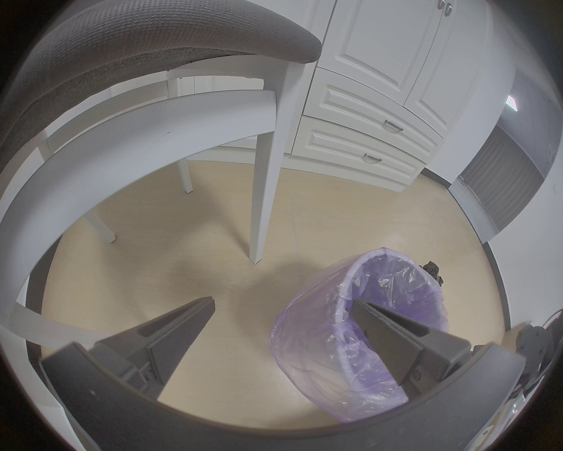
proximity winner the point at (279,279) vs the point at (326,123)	point at (279,279)
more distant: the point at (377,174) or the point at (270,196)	point at (377,174)
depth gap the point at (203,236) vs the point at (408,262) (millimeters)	212
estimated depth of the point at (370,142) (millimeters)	574
